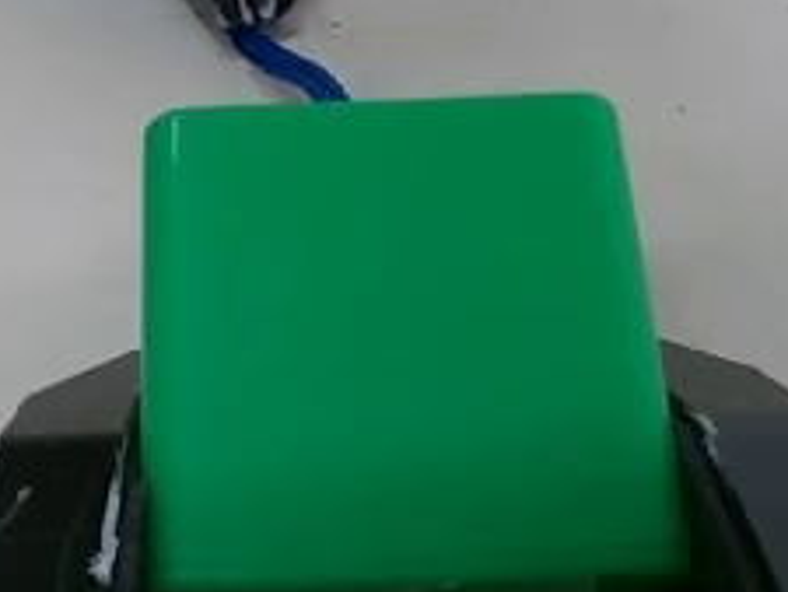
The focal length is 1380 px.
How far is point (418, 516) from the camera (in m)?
0.070
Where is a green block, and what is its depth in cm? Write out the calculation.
Location: (401, 362)
Edges: (145, 391), (659, 370)
Apparent span = sqrt((659 - 145)**2 + (391 - 370)**2) = 514 px
True span ~ 2.8 cm
Distance from the camera = focal length * true span / apparent span = 1380 * 2.8 / 514 = 7.5 cm
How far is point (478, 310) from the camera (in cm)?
7.4
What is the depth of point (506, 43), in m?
0.113
